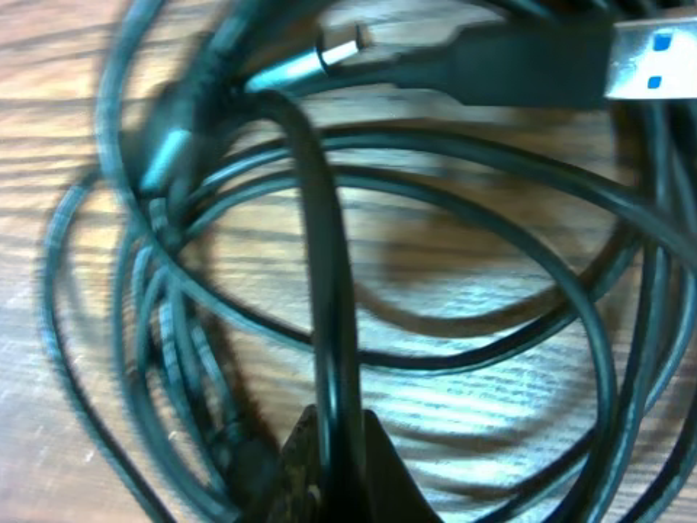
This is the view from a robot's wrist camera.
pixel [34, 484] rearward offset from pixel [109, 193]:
6.3 cm
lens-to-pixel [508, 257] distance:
10.7 cm
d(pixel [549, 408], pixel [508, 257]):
4.3 cm
